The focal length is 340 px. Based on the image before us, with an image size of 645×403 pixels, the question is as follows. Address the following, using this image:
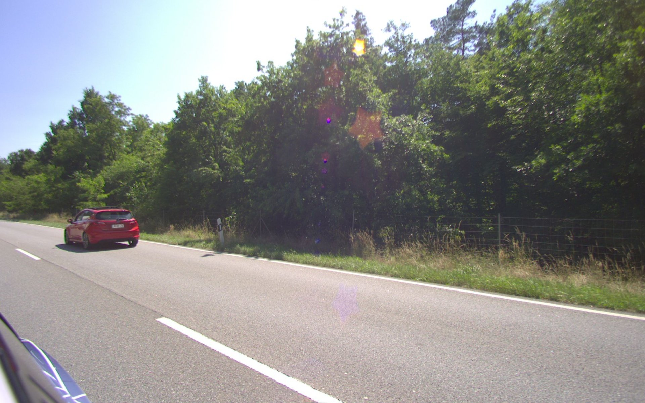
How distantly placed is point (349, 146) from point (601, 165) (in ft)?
26.2

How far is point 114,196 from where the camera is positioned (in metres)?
45.5

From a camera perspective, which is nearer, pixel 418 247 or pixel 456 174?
pixel 418 247

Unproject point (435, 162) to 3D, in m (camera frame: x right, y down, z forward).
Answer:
(5.11, -1.59, 14.58)

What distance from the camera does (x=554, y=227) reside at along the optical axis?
12281mm

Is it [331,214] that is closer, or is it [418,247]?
[418,247]

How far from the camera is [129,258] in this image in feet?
32.6

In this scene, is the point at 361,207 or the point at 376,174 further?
the point at 361,207

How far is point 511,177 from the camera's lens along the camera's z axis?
15459 mm

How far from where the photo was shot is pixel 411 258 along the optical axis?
409 inches

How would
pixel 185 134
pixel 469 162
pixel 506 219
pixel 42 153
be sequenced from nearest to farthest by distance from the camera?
pixel 506 219, pixel 469 162, pixel 185 134, pixel 42 153

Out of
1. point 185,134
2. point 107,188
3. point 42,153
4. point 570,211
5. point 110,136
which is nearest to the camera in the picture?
point 570,211

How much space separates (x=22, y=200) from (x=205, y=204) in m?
50.9

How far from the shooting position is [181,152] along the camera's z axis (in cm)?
2385

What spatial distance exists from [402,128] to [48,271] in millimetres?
12543

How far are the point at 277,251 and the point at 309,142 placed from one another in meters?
6.20

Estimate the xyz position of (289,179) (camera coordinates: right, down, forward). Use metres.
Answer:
(-1.38, -0.98, 16.48)

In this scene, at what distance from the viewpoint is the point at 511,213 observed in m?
14.5

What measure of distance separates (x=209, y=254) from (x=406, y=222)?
7266mm

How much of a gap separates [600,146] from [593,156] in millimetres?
693

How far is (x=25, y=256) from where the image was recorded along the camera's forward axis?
10557mm

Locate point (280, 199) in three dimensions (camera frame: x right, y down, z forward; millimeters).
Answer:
(-1575, -34, 14141)

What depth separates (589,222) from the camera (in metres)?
11.5
